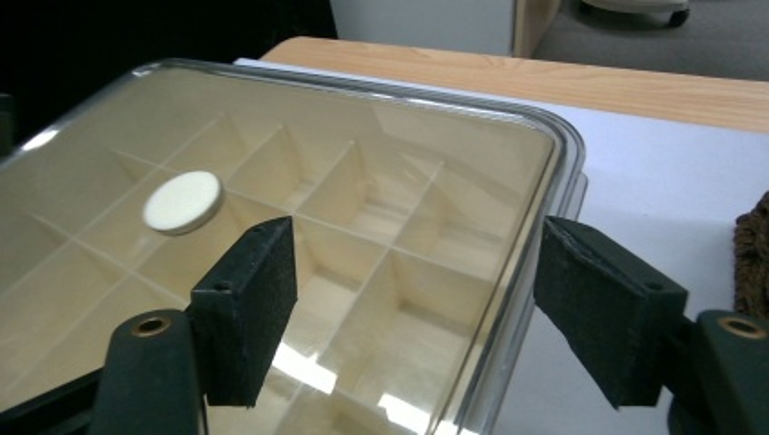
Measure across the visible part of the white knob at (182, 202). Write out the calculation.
True span ≈ 3.4 cm
Edges: (147, 224), (219, 181)
Span in pixels = sqrt((219 - 147)^2 + (224 - 181)^2) = 84 px
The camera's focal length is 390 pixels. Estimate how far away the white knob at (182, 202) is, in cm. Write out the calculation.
Depth = focal length * true span / span in pixels = 390 * 3.4 / 84 = 15.8 cm
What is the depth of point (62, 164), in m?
0.253
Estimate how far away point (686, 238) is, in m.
0.210
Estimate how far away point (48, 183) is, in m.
0.248
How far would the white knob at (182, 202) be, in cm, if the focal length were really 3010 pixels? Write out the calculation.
Depth = focal length * true span / span in pixels = 3010 * 3.4 / 84 = 121.8 cm
